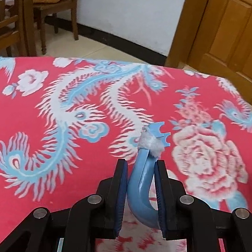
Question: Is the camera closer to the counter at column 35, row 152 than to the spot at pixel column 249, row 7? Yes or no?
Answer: Yes

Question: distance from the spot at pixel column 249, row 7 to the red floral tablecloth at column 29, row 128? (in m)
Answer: Close to 1.477 m.

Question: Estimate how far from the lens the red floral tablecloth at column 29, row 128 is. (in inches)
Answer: Around 8.5 in.

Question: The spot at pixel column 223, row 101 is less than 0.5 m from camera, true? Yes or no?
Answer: Yes

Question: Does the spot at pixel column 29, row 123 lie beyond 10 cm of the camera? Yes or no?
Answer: Yes

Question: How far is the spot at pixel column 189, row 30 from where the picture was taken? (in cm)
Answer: Roughly 108.5 cm.

